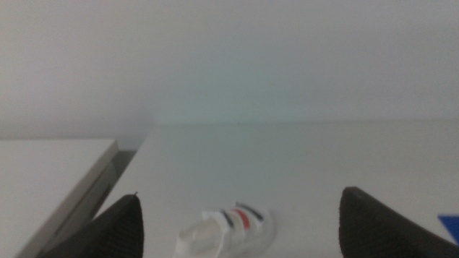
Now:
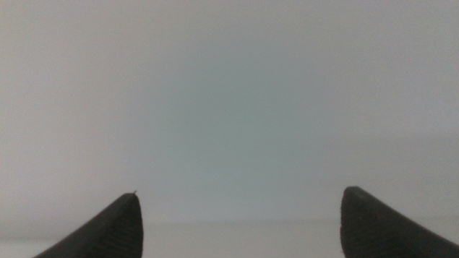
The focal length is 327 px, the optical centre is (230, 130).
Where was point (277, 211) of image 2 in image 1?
[295, 110]
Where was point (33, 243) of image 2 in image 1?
[53, 135]
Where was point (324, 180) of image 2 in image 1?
[348, 78]
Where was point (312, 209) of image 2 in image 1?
[332, 109]
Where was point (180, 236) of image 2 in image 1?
[196, 132]
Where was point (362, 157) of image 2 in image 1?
[393, 53]
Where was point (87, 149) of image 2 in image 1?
[97, 40]
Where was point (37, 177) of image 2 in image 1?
[49, 69]
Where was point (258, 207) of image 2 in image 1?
[275, 106]
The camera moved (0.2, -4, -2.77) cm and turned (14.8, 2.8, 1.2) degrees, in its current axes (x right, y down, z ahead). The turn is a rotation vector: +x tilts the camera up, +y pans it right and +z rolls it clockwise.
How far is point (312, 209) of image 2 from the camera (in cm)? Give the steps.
Same point in image 1: (332, 109)
Lens distortion: small
Corrected for the turn = (332, 109) rotated by (-14.8, -2.8, -1.2) degrees = (317, 192)
Shift in y = 192 - 209 = -17 px
Pixels from centre = 192 - 130 = 62 px
Depth = (focal length · move down - pixels from centre · move ahead) / shift = (327 · (-4) - 62 · (-2.77)) / (-17) = (-1308 - (-171.74)) / (-17) = -1136.26 / (-17) = 66.8 cm
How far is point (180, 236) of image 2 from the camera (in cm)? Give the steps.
Same point in image 1: (196, 132)
Lens distortion: small
Corrected for the turn = (196, 132) rotated by (-14.8, -2.8, -1.2) degrees = (179, 220)
Shift in y = 220 - 236 = -16 px
Pixels from centre = 220 - 130 = 90 px
Depth = (focal length · move down - pixels from centre · move ahead) / shift = (327 · (-4) - 90 · (-2.77)) / (-16) = (-1308 - (-249.3)) / (-16) = -1058.7 / (-16) = 66.2 cm
